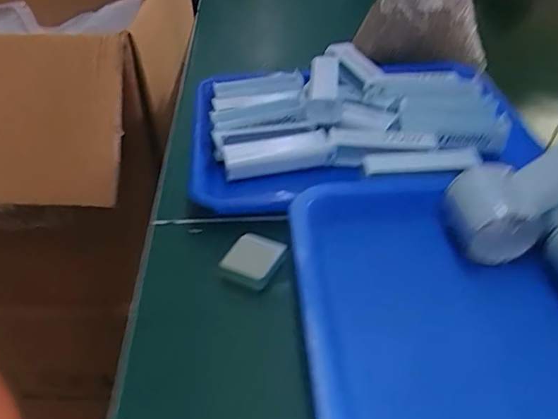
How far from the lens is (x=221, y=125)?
531 millimetres

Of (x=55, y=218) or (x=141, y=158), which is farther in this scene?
(x=141, y=158)

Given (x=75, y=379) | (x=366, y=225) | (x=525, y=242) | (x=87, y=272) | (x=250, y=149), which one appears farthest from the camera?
(x=75, y=379)

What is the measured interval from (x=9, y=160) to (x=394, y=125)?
393 mm

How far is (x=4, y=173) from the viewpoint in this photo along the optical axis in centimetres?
51.8

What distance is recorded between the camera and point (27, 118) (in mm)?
535

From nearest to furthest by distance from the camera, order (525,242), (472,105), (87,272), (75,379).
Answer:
(525,242), (472,105), (87,272), (75,379)

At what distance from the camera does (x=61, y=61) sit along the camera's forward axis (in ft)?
1.771

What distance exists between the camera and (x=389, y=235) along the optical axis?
43.3 centimetres

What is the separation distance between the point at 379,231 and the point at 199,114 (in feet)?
0.769

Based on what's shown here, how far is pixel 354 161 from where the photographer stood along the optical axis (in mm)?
504

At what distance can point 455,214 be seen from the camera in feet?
1.373

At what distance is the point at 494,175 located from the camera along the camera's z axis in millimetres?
414

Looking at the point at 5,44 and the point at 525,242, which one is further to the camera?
the point at 5,44

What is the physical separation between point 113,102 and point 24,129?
0.098 m

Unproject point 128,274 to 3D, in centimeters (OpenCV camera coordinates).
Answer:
(-19.9, 8.6, 68.3)

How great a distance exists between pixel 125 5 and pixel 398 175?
1.616 feet

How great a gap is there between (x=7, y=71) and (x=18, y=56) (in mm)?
20

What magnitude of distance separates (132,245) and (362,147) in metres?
0.320

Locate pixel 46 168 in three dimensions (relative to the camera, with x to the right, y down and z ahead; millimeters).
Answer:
(-239, -42, 526)

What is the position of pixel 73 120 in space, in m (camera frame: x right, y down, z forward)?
(-0.213, -0.092, 0.535)

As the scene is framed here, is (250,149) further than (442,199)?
Yes

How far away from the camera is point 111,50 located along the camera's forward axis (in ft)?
1.731
